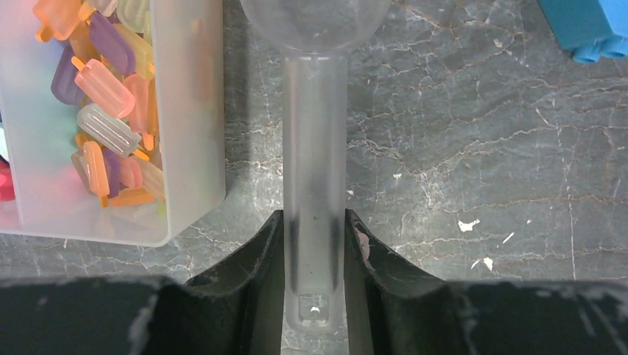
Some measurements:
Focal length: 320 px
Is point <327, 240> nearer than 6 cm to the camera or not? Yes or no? No.
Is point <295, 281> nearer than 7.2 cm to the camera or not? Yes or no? No.
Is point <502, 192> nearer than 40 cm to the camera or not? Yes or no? Yes.
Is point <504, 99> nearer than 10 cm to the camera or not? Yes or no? No.
